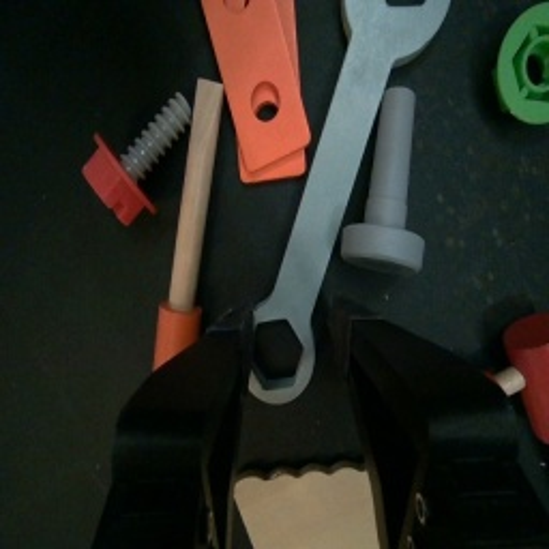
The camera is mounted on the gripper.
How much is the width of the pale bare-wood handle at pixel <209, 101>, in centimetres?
1.1 cm
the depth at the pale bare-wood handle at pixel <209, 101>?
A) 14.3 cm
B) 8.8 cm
A
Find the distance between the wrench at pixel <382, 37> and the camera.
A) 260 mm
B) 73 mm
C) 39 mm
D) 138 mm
D
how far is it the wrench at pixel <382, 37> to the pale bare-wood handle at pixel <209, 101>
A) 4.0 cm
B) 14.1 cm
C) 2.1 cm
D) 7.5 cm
D
